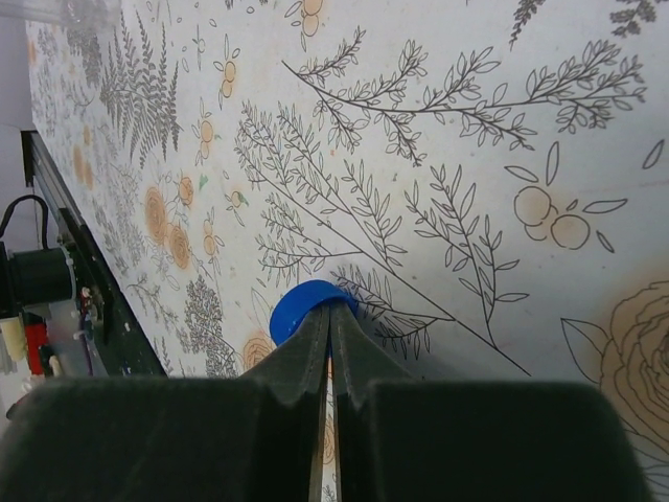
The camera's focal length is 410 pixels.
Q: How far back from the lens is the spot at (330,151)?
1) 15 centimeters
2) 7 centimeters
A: 1
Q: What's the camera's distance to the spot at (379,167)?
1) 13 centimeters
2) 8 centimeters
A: 1
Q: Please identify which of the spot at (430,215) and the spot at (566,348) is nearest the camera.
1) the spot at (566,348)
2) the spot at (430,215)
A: 1
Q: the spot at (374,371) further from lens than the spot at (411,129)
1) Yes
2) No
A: 2
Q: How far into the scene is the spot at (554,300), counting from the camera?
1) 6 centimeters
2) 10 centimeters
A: 2
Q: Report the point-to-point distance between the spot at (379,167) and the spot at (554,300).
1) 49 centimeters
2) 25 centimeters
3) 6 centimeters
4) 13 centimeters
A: 3
